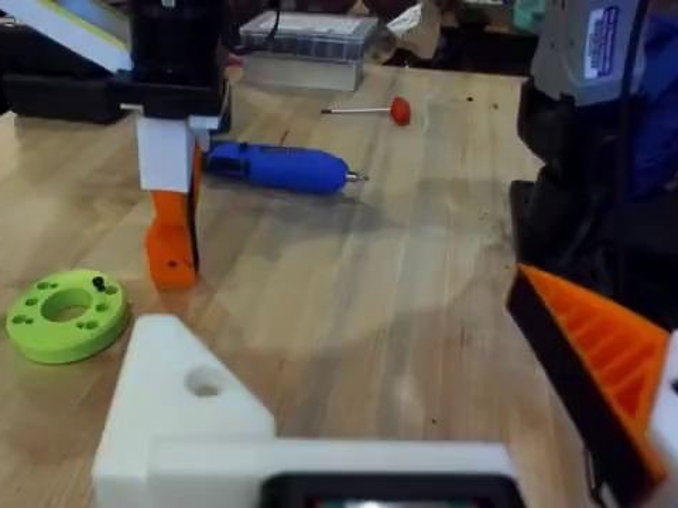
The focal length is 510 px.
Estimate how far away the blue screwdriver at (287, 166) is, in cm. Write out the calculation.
Actual span ≈ 4.5 cm
Edge pixels: (285, 189), (289, 147)
Span in pixels = sqrt((289 - 285)^2 + (189 - 147)^2) = 42 px
Depth = focal length * actual span / span in pixels = 510 * 4.5 / 42 = 54.6 cm
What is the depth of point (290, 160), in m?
0.540
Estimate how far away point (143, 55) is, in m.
0.306
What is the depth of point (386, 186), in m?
0.575
